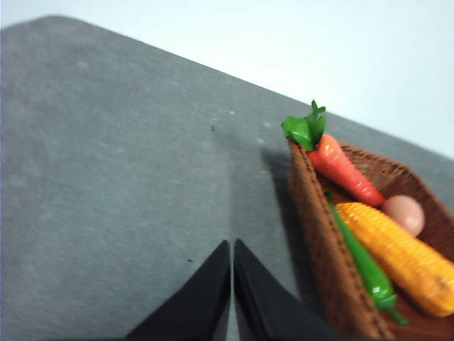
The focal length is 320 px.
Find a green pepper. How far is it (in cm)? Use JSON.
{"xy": [365, 266], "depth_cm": 27.6}
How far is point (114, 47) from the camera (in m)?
0.611
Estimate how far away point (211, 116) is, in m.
0.516
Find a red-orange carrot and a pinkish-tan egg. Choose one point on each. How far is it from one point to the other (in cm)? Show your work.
Red-orange carrot: pixel (344, 171), depth: about 39.2 cm
Pinkish-tan egg: pixel (404, 214), depth: about 37.1 cm
Gap in the image plane: about 7.8 cm
Depth gap = 39.2 - 37.1 = 2.1 cm
Straight-line distance = sqrt(gap in the image plane^2 + depth gap^2) = sqrt(7.8^2 + 2.1^2) = 8.1 cm
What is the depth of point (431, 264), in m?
0.290
